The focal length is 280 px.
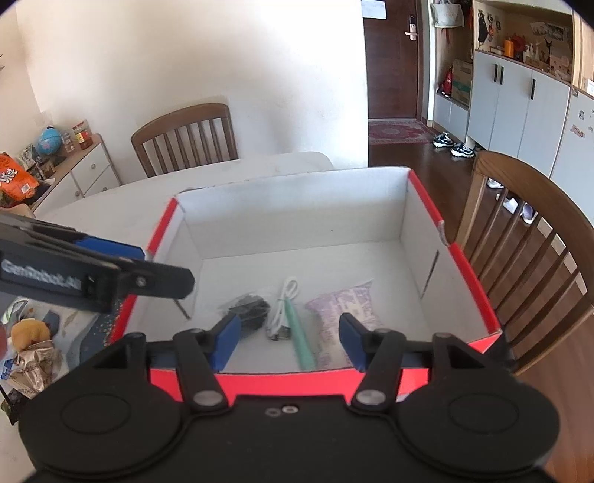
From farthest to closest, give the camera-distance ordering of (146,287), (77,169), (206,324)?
1. (77,169)
2. (206,324)
3. (146,287)

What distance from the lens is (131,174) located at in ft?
4.052

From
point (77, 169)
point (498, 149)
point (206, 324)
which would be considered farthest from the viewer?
point (498, 149)

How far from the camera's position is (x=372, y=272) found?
12.70 inches

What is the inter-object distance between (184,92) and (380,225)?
1.095m

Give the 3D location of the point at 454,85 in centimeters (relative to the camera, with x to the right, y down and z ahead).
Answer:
(148.2, -152.1, 183.1)

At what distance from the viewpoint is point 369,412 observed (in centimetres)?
5.1

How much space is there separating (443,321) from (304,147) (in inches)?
45.53

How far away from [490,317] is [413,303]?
5.32 inches

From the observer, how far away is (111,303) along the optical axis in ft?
0.334

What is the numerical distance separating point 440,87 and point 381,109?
2.326 feet

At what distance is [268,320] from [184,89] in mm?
1130

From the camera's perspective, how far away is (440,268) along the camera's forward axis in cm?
22.4

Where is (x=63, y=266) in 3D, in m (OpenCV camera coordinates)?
(-0.091, 0.005, 0.083)

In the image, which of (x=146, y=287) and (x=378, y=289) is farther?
(x=378, y=289)

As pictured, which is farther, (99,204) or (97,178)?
(97,178)

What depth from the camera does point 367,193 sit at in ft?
1.004

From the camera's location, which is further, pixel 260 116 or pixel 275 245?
pixel 260 116

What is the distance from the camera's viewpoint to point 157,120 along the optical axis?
981 mm

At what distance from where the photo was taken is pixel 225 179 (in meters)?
0.536

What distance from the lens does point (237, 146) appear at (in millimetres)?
1208

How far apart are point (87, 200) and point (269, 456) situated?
82.3cm

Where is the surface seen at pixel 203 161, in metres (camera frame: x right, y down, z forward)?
(-0.406, -0.429, 1.192)
